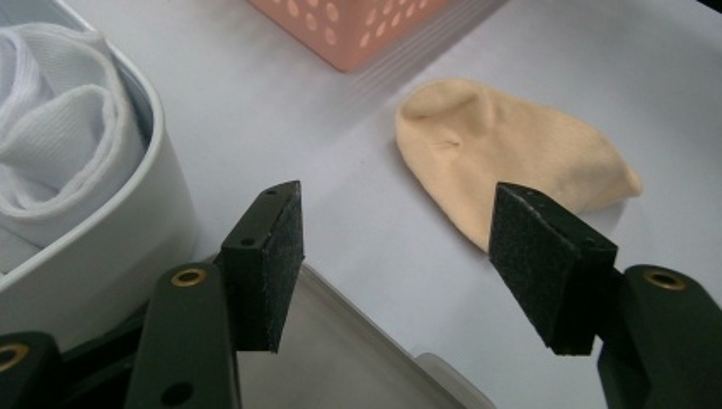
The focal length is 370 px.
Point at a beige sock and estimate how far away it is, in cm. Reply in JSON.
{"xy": [479, 138], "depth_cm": 21.0}
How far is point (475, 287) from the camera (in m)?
0.182
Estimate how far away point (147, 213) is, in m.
0.111
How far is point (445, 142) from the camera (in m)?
0.211
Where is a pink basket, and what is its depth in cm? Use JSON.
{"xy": [344, 29], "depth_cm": 20.2}
